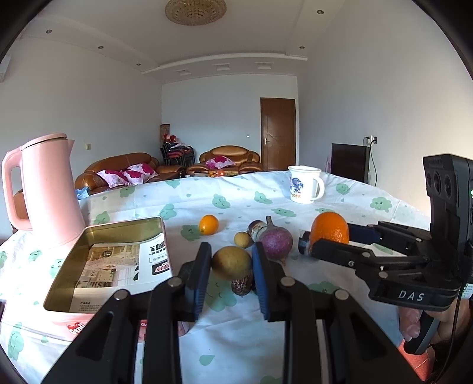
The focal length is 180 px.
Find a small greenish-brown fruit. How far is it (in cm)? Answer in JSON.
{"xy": [230, 261], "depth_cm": 10.8}
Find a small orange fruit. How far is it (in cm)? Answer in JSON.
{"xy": [209, 223], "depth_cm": 32.1}
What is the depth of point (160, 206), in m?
0.434
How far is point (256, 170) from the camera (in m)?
3.508
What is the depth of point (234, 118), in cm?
410.0
